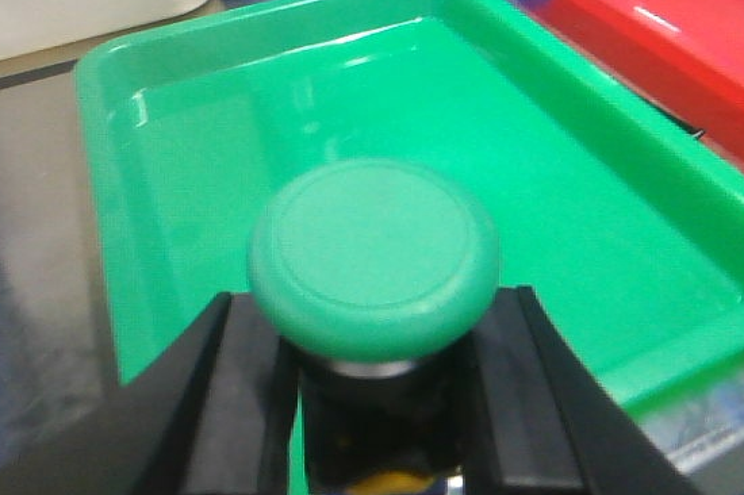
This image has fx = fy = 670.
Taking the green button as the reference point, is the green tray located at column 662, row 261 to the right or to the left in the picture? right
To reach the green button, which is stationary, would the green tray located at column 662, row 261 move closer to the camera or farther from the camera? closer
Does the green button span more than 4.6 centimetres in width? no
